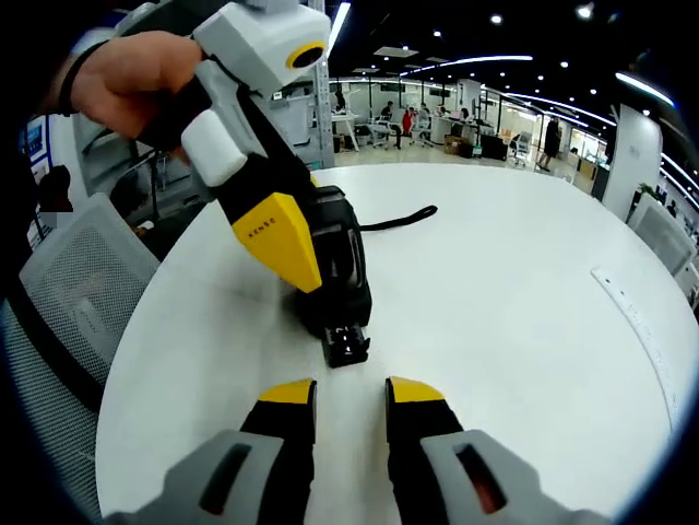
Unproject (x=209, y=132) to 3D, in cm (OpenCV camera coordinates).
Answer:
(-5.7, -5.5, 6.6)

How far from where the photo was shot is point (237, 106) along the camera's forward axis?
84 millimetres

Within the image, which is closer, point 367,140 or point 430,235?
point 430,235

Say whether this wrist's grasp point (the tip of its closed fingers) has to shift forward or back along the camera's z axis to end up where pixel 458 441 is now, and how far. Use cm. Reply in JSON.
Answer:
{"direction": "back", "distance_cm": 7.3}

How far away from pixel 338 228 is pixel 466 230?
204mm

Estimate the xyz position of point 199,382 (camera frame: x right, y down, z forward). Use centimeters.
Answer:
(-11.4, 8.2, 12.8)

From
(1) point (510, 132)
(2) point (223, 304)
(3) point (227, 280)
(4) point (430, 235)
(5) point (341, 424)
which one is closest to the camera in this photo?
(5) point (341, 424)

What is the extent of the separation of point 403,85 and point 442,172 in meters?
6.22

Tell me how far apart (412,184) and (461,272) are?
0.24 metres

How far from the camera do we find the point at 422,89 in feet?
14.53

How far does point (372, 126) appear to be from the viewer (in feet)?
13.04

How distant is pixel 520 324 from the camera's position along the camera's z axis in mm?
151

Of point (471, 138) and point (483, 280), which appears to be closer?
point (483, 280)

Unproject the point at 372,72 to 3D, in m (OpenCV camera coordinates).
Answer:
(0.497, -5.112, 4.322)

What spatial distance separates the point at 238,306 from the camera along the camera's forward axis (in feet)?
0.61

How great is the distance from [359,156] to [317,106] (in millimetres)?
3138

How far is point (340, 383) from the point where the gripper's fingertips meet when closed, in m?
0.02

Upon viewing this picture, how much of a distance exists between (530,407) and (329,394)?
13.6 centimetres

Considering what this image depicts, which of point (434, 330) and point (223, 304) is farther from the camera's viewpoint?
point (223, 304)

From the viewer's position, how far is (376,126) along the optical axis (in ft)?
13.03

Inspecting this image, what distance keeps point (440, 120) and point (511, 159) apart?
1.84m

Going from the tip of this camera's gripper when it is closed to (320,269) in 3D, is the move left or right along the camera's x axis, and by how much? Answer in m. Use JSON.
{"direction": "left", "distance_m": 0.023}

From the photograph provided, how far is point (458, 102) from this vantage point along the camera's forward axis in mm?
4223

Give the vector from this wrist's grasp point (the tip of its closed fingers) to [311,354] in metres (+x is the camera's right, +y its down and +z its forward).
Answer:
(-0.033, -0.004, 0.024)

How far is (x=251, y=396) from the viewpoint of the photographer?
12.4 centimetres

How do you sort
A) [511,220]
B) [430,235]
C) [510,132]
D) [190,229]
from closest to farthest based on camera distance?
[430,235], [511,220], [190,229], [510,132]

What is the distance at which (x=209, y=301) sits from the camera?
191 millimetres
